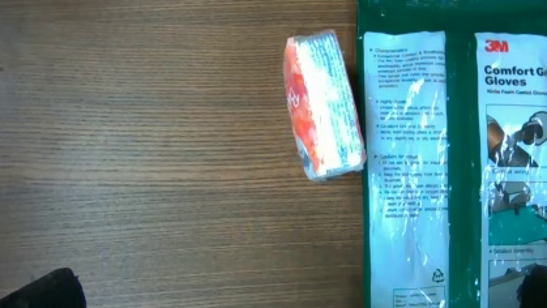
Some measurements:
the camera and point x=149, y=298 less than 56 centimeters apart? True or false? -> true
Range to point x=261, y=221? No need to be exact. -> 26 centimeters
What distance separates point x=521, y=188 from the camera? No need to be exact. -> 25 centimeters
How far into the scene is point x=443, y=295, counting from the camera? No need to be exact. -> 24 centimeters
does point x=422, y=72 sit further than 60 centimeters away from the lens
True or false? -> false
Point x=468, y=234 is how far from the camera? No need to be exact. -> 24 centimeters
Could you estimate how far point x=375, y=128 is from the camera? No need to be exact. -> 25 centimeters
